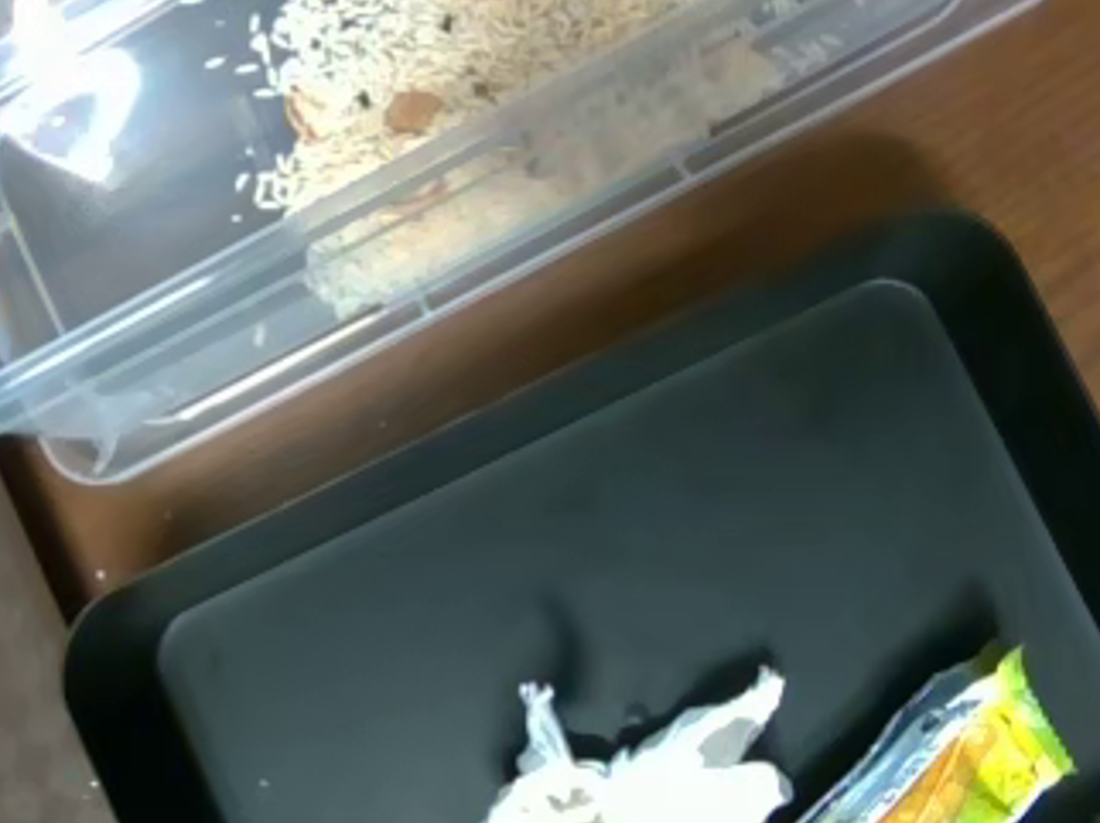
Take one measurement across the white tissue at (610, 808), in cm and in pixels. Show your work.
True span ≈ 8.1 cm
Opposite edges: (491, 815), (788, 798)
Apparent span = √((788 - 491)² + (815 - 798)²) = 297 px
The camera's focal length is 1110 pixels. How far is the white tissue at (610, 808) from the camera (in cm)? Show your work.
Distance = focal length · true span / apparent span = 1110 · 8.1 / 297 = 30.3 cm
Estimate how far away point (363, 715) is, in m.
0.32
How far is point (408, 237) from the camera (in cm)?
31.3
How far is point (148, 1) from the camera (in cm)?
32.9
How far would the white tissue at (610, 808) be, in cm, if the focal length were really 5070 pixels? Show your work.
Distance = focal length · true span / apparent span = 5070 · 8.1 / 297 = 138.3 cm
